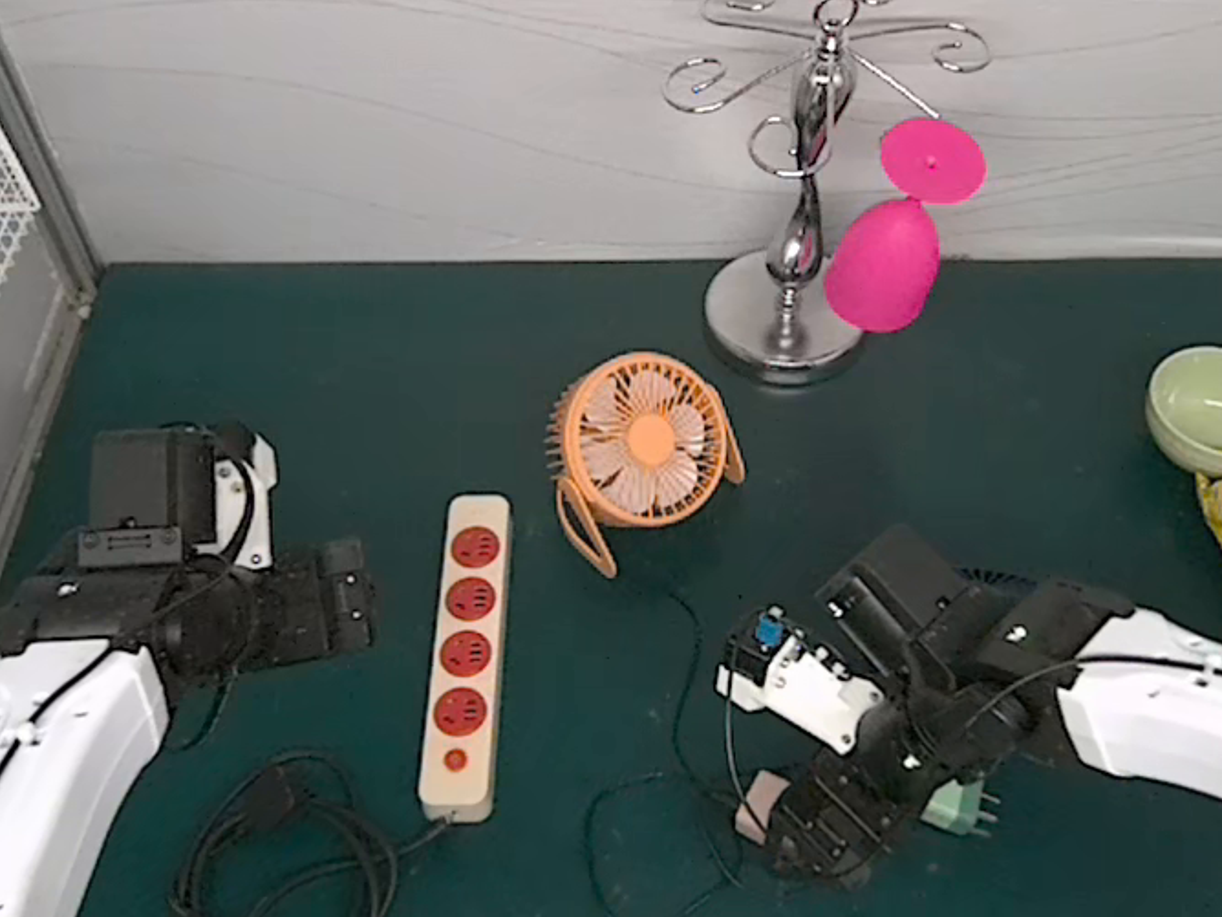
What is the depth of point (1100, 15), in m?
1.07
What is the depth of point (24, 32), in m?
1.08
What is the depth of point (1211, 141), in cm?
118.1
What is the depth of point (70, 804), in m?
0.51
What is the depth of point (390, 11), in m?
1.07
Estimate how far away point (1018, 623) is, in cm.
64.9
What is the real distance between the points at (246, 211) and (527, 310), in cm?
27.7
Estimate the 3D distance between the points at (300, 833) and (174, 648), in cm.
33.3
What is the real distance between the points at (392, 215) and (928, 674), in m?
0.73
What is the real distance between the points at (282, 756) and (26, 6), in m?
0.62
